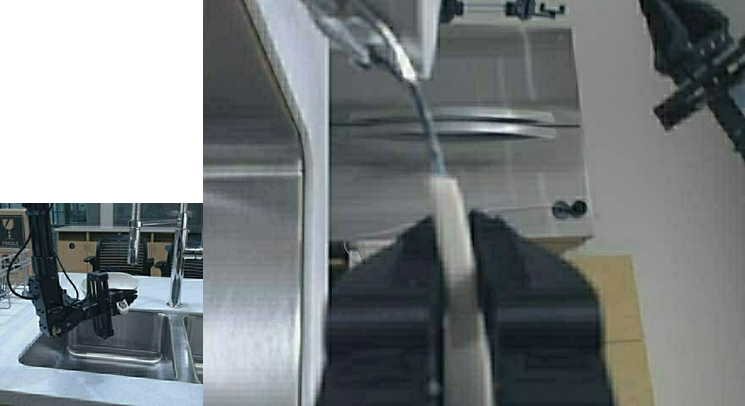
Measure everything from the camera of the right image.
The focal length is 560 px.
Range to the point at 203,272? -> 0.66 metres
How far into the scene is the point at 637,355, counting from the camera? -> 2.20 metres
What's the camera's distance to the point at 543,199? -> 1.95 metres
depth check: the point at 550,207 vs the point at 206,291, which is farther -> the point at 550,207
Which has the larger depth value, the point at 558,178 or the point at 216,327? -> the point at 558,178
Measure how far the point at 543,199 and the point at 550,207 are from each other. -> 0.04 metres
From the point at 216,327, how far is the point at 637,355? -> 1.85 metres
